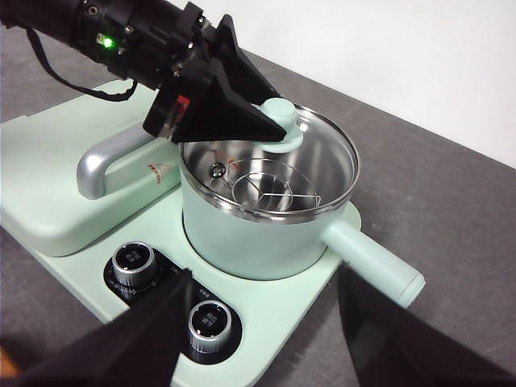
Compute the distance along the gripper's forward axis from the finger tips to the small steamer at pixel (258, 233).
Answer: Approximately 0.143 meters.
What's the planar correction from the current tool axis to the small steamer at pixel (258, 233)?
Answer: Left by 0.005 meters, down by 0.058 meters.
